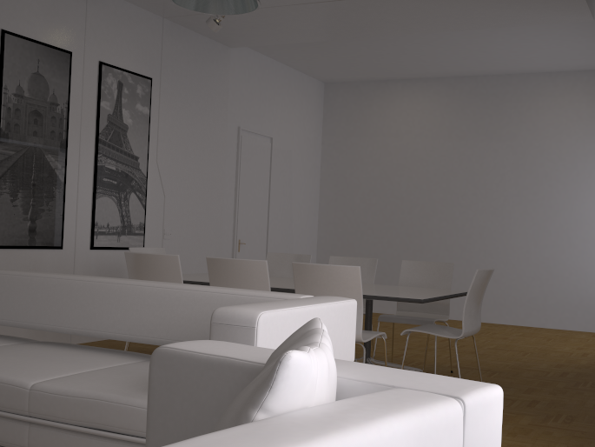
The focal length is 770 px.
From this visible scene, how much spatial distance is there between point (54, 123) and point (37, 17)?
90 cm

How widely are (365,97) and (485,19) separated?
13.8ft

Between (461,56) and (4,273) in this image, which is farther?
(461,56)

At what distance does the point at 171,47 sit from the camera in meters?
8.33

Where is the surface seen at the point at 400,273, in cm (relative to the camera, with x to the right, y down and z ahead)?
(90, 44, 670)

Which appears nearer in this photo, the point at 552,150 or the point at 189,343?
the point at 189,343

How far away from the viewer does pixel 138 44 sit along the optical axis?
7.86m

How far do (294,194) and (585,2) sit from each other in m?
5.36

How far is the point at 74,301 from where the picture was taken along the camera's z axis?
11.7ft

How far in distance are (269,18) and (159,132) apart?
1.66 m

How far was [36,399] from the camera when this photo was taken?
2.80 metres

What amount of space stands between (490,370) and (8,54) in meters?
4.84

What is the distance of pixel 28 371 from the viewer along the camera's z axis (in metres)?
2.99

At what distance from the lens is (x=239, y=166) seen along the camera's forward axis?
9.87m

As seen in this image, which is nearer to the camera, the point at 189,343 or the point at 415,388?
the point at 415,388

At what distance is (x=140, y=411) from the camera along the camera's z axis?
2586mm

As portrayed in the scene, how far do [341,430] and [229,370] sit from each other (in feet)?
2.02

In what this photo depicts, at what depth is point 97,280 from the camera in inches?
140

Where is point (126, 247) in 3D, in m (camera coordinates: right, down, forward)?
(-1.71, 0.24, 7.78)

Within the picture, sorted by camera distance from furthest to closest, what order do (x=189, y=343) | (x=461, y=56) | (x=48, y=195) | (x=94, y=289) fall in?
(x=461, y=56) > (x=48, y=195) > (x=94, y=289) > (x=189, y=343)

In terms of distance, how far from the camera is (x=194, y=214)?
28.9 ft

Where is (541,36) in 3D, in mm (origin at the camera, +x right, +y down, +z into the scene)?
(2795, -2133, 8750)

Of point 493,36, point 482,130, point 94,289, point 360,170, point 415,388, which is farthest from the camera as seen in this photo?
point 360,170
